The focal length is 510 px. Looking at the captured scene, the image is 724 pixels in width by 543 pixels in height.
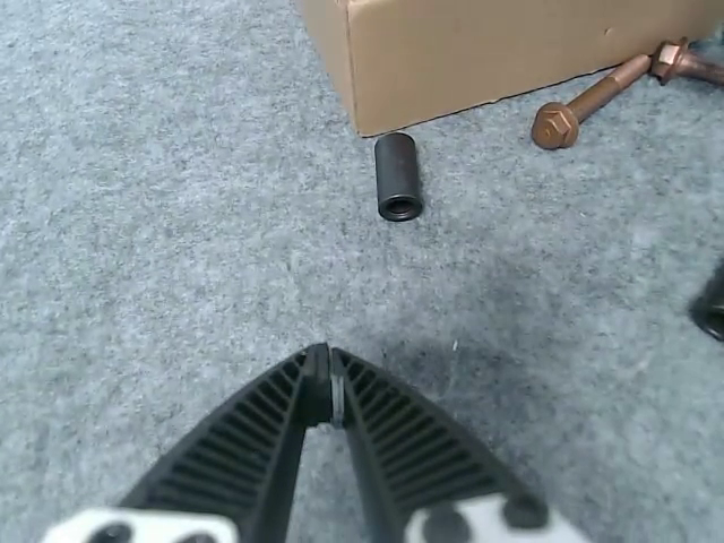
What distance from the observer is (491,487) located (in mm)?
84

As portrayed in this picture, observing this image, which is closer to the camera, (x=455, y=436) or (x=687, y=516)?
(x=455, y=436)

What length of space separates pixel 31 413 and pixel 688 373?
233 millimetres

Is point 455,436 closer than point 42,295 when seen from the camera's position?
Yes

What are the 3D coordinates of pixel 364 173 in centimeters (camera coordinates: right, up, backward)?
(0.2, 4.5, -23.1)

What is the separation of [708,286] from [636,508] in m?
0.087

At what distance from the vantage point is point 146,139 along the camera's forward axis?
0.251 m

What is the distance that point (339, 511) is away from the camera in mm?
163

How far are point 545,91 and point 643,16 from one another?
5.0 cm

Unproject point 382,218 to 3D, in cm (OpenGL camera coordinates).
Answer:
(0.9, 2.3, -21.8)

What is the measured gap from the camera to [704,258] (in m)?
0.198

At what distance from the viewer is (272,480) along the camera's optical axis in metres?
0.088

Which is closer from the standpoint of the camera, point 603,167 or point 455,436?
point 455,436

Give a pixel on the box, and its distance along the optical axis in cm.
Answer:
(498, 51), 22.0 cm

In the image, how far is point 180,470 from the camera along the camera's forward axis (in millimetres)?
88

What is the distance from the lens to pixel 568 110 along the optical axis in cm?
21.7

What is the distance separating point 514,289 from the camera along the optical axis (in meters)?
0.197

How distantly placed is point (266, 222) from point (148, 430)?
0.307ft
